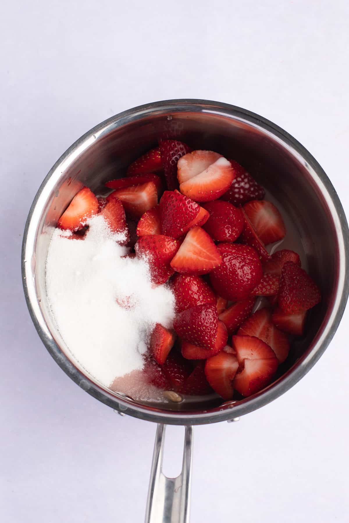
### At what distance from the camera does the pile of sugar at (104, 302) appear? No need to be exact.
Approximately 342 mm.

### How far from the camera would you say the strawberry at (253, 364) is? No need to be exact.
Approximately 335 mm.

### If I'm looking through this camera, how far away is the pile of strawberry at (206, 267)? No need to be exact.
It's 344 mm away.

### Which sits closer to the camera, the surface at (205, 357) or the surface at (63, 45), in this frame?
The surface at (205, 357), I think.

